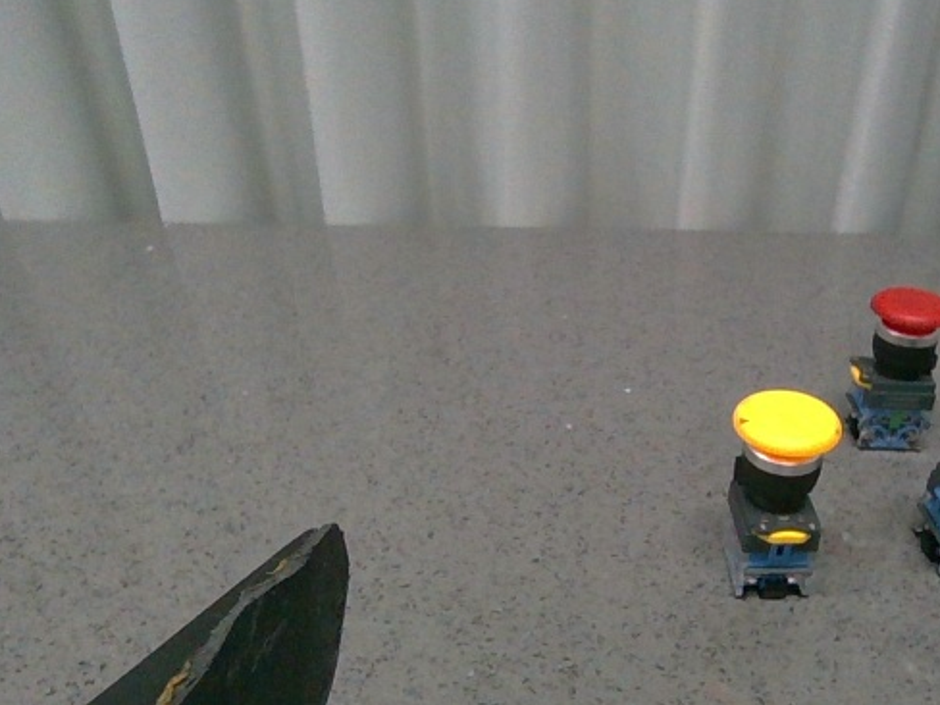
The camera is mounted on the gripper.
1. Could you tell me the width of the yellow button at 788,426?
about 38 millimetres
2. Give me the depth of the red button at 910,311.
about 355 millimetres
